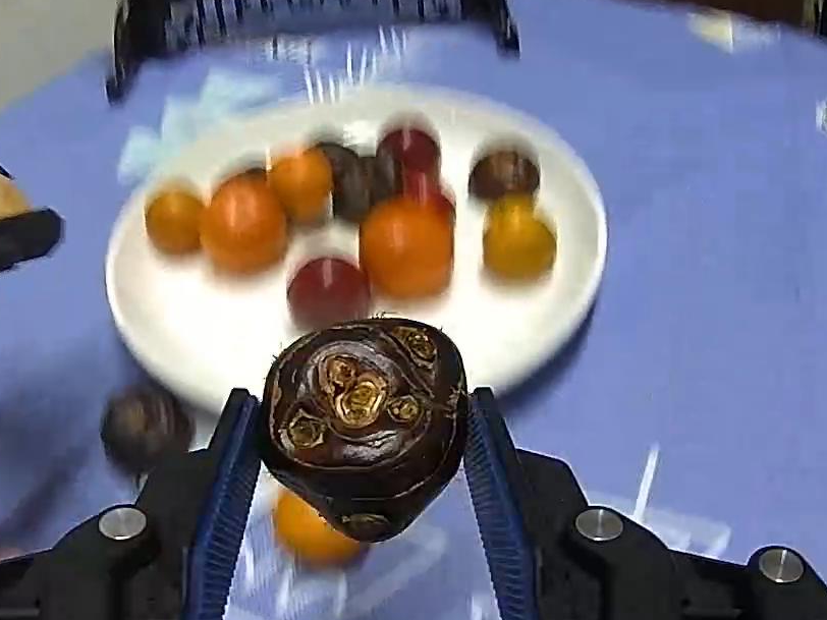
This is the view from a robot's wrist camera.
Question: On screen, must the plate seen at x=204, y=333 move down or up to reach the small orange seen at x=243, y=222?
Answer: up

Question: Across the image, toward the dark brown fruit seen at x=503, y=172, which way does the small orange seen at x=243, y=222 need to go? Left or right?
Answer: right

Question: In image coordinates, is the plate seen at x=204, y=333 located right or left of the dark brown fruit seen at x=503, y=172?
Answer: left

